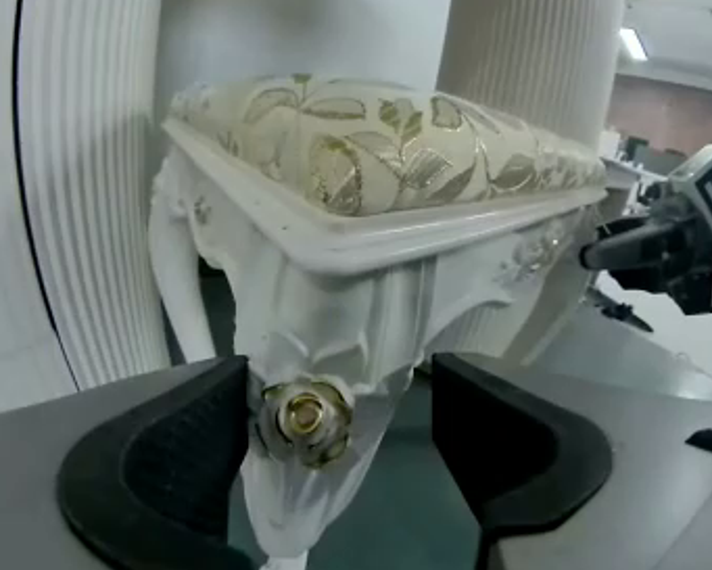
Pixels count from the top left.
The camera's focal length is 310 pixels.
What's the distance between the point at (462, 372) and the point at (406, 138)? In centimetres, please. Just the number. 6.0
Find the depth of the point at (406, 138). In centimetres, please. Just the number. 7.0
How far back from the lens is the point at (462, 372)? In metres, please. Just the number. 0.081
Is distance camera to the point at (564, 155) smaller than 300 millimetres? Yes.
